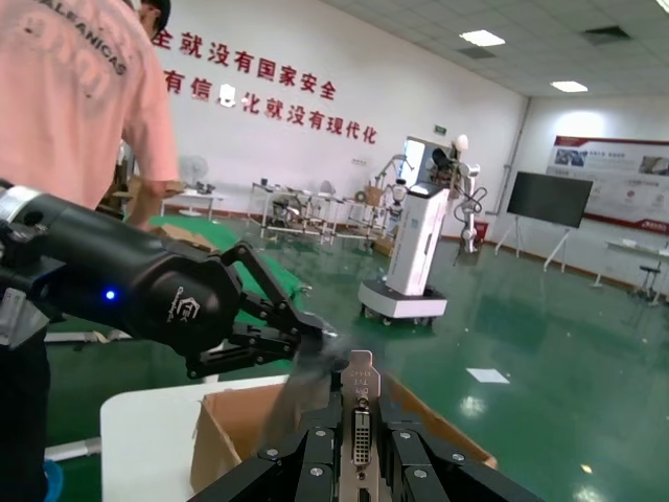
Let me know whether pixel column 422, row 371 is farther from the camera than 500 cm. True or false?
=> false
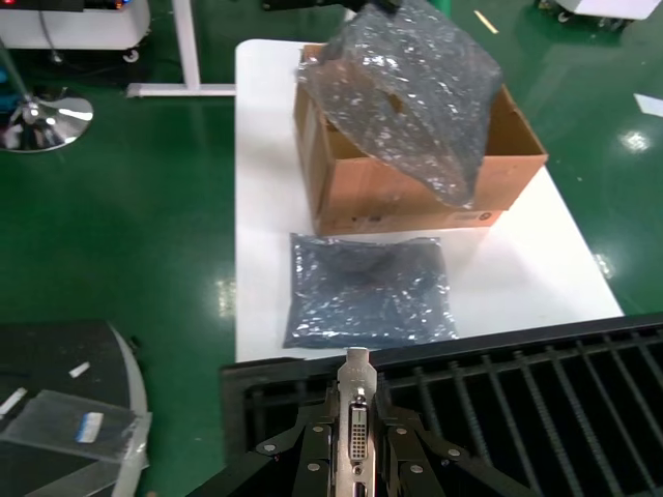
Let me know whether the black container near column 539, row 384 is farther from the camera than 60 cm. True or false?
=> false
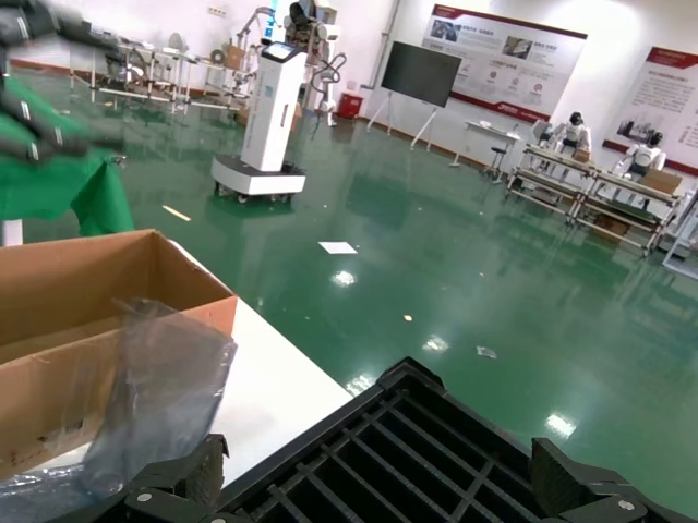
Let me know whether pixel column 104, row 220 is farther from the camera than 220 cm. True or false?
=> false
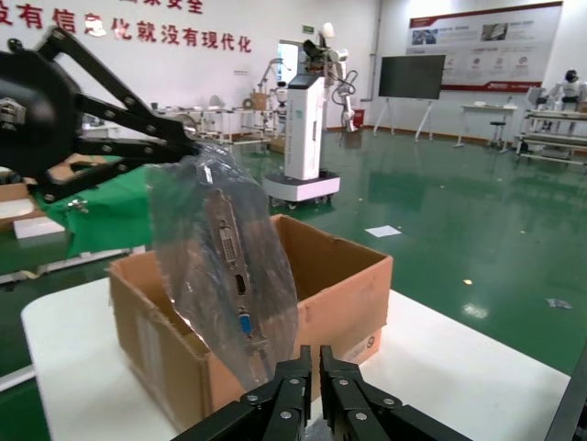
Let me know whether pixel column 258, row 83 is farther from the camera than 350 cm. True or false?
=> true
